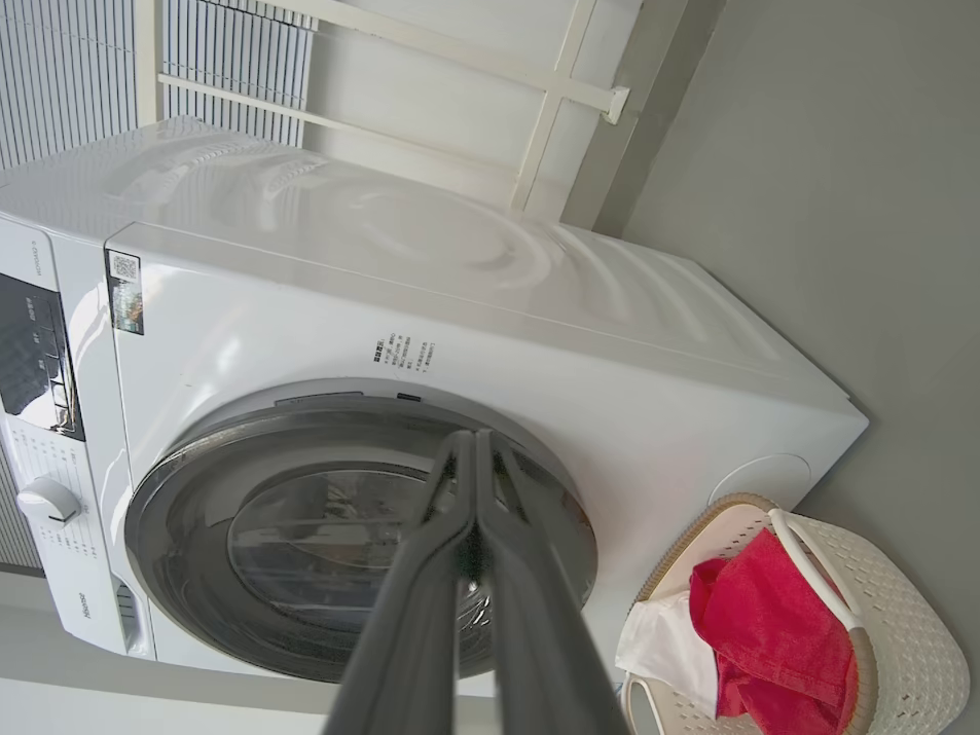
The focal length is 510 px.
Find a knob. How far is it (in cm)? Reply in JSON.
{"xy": [46, 500], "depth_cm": 50.4}
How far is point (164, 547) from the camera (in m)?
0.513
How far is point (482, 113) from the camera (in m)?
1.261
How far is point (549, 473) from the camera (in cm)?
45.5
